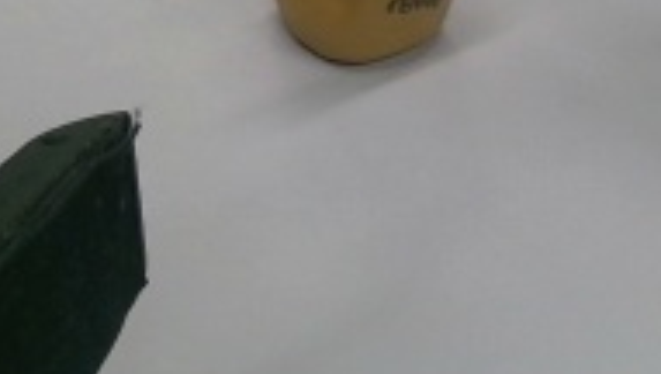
estimated 3D distance, the surface at x=84, y=358 to the surface at x=320, y=223: 19.2 cm
front-most of the surface at x=84, y=358, the surface at x=150, y=105: the surface at x=84, y=358
farther from camera (the surface at x=126, y=29 vs the surface at x=160, y=174): the surface at x=126, y=29
the surface at x=320, y=223 distance to camera: 27.3 cm
distance between the surface at x=150, y=105 and the surface at x=354, y=361: 13.9 cm
